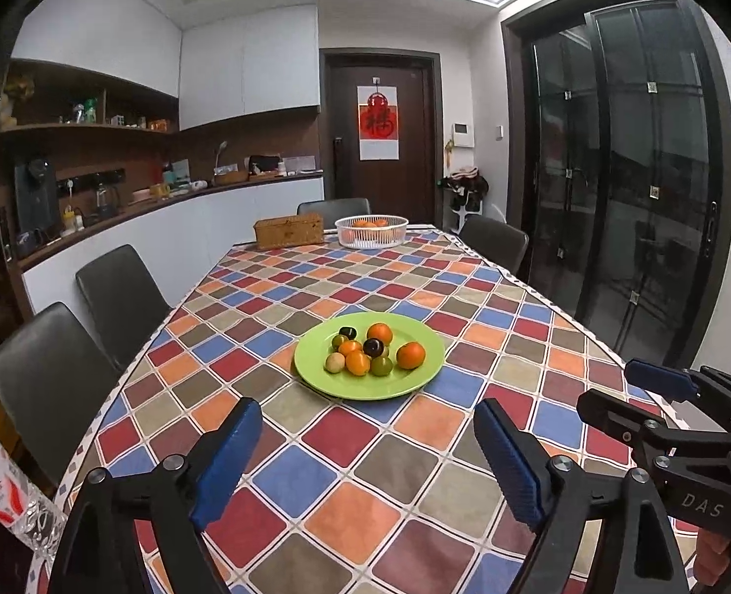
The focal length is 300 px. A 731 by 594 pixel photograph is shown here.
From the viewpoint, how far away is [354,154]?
236.2 centimetres

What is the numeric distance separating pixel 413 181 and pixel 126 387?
2.574 meters

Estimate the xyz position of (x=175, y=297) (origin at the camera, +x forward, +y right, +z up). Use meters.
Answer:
(1.438, -1.044, 0.012)

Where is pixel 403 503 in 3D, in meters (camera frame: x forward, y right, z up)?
(0.235, 0.035, -0.192)

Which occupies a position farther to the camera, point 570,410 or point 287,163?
point 287,163

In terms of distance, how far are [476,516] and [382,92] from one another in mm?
2760

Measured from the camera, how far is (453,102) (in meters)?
2.095

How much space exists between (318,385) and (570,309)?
1757mm

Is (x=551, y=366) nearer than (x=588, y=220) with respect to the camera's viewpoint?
Yes

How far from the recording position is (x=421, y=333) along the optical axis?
483 millimetres

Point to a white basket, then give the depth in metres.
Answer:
(371, 231), 0.982 metres

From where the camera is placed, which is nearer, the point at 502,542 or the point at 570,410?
the point at 502,542

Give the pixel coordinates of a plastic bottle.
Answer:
(6, 498)

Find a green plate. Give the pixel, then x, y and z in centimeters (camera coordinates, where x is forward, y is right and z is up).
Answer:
(421, 374), at (38.9, 7.4, -10.2)

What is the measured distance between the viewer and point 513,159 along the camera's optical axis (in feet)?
5.753

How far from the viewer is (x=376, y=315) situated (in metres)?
0.538

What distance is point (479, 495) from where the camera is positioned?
0.763 feet

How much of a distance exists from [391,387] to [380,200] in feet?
7.812

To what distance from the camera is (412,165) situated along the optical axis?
246.3 centimetres

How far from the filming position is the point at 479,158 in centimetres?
220.6

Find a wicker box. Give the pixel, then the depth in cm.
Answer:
[288, 231], 106.9 cm
